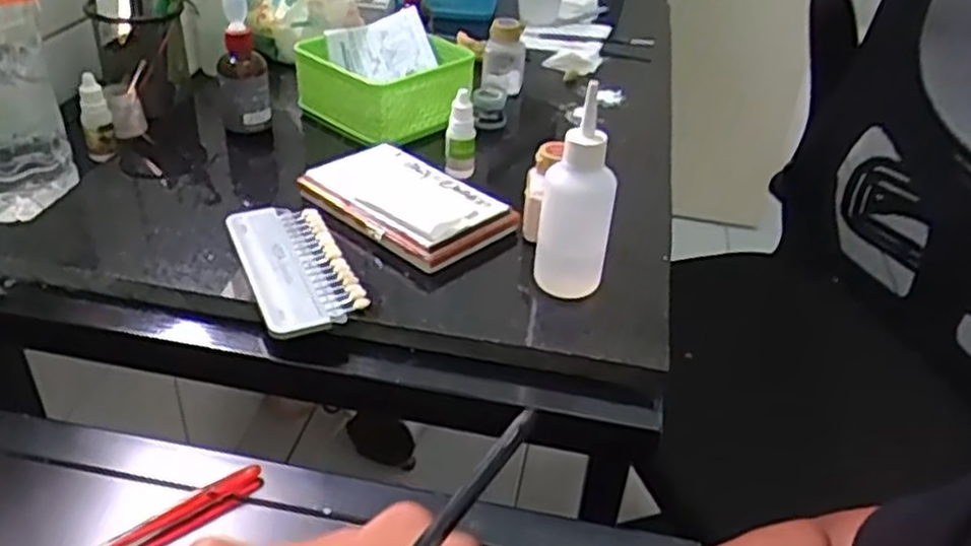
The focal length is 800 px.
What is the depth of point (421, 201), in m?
0.61
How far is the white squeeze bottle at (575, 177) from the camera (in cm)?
52.8
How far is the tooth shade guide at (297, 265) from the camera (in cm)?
56.4
